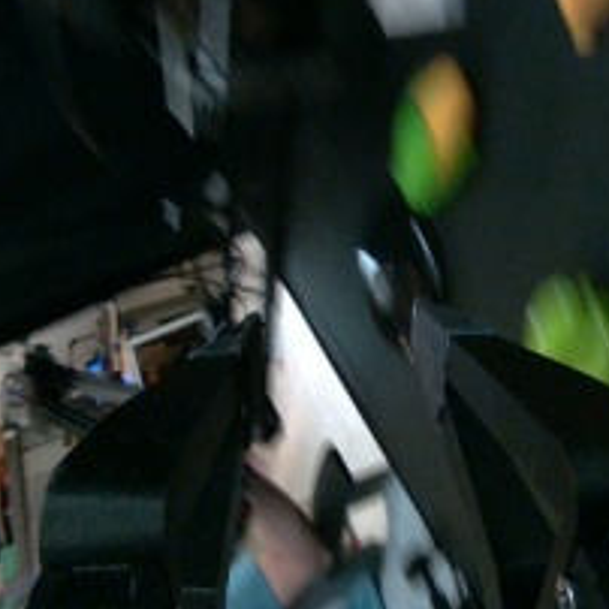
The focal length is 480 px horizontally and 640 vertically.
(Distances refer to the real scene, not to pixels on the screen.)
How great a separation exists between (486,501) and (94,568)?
82mm

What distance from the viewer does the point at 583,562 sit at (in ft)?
0.24

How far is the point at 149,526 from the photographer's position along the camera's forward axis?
2.84 inches

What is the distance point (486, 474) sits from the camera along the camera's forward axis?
11.3cm

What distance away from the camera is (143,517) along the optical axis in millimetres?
72

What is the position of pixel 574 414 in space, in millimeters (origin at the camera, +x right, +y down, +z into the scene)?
(46, 14, 80)

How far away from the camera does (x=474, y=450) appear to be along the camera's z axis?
11.6 centimetres

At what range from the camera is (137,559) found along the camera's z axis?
0.07 m

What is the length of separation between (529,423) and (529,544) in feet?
0.10

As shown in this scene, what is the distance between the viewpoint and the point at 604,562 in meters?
0.07

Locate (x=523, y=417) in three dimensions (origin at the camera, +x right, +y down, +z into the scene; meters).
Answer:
(0.040, 0.016, 0.086)

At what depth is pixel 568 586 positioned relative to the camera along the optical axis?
0.08 metres

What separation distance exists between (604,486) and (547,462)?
10mm

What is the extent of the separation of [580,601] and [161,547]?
0.07 m

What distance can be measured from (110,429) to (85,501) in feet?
0.05

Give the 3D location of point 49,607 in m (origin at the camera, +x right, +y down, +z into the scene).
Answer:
(-0.037, 0.033, 0.070)

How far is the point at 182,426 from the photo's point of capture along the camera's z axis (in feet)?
0.29
